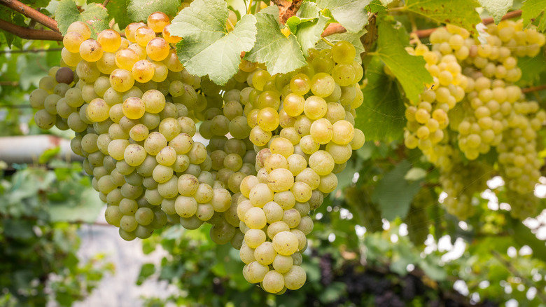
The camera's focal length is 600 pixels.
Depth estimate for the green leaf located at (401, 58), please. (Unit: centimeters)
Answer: 42.0 cm
